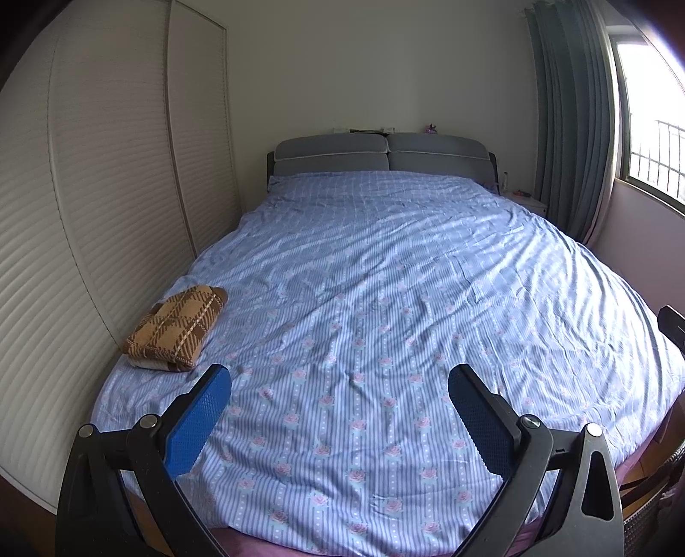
- Depth of the spot at pixel 232,376 from the viewer? In centimetres, please. Roughly is fine. Answer in JSON.
- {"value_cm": 45}
- Where in the image do you see a bed, and how far from the camera (in centimetres)? Answer in JSON.
- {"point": [385, 266], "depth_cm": 72}
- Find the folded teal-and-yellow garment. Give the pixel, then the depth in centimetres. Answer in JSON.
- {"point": null, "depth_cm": null}
- How far apart are the spot at pixel 193,339 and the spot at pixel 352,352 in real space, point to point? In centimetres, please. Roughly is fine. Answer in JSON.
- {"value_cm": 33}
- Between the spot at pixel 481,190 and the folded brown plaid garment at 176,328, what's the distance? In centimetres, please. Roughly is fine. Answer in JSON.
- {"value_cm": 179}
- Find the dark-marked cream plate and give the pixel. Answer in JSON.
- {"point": null}
- From this vantage point, how far off is the grey headboard at 381,154? In centimetres, please. Roughly is fine. Answer in JSON.
- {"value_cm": 181}
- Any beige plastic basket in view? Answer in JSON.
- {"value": false}
